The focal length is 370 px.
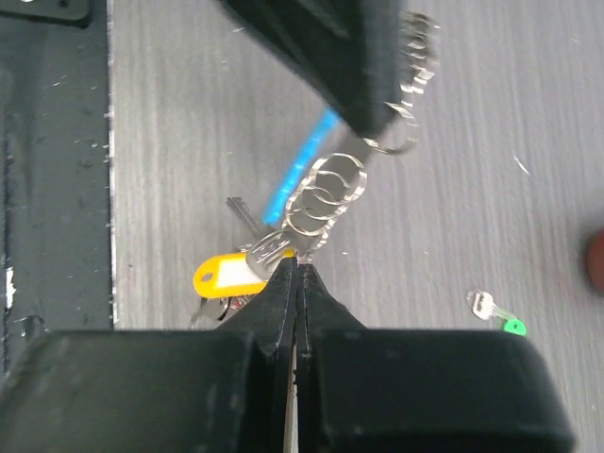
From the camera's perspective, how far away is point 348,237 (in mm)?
305

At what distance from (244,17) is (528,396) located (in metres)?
0.138

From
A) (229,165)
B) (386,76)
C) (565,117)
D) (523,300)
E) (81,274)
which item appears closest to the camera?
(386,76)

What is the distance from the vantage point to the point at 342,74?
129mm

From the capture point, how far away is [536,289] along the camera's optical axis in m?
0.362

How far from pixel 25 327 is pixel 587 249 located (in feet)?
1.619

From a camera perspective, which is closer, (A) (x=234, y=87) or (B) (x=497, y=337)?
(B) (x=497, y=337)

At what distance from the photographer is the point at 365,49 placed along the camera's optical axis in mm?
118

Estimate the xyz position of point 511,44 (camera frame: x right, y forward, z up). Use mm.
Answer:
(216, 381, 189)

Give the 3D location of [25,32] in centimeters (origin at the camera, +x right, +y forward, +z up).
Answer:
(-18.5, 24.4, 12.9)

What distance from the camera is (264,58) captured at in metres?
0.296

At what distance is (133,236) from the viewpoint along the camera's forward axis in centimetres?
25.5

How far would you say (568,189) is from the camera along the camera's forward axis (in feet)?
1.272

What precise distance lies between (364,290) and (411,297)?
46mm

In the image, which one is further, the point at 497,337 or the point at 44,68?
the point at 44,68

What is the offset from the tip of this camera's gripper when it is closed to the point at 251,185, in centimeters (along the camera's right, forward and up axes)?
(-3.7, 13.5, 4.9)

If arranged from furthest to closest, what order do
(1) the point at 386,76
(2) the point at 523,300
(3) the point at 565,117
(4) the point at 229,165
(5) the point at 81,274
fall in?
(3) the point at 565,117 → (2) the point at 523,300 → (4) the point at 229,165 → (5) the point at 81,274 → (1) the point at 386,76

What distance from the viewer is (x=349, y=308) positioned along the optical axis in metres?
0.300

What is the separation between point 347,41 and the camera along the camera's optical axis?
12.0 cm

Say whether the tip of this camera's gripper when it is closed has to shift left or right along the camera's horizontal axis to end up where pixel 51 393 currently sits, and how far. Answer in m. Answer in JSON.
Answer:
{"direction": "left", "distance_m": 0.018}

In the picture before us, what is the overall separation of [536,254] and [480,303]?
0.282 feet

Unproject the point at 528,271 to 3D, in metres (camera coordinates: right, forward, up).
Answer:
(0.221, 0.361, -0.045)

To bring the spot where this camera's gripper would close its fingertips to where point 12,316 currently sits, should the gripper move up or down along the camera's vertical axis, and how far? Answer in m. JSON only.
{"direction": "down", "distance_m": 0.039}

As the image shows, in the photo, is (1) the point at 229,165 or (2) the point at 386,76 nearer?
(2) the point at 386,76

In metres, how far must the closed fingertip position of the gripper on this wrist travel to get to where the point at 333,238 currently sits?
0.154

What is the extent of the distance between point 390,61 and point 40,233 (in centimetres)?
23.8

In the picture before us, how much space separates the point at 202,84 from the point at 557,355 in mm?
412
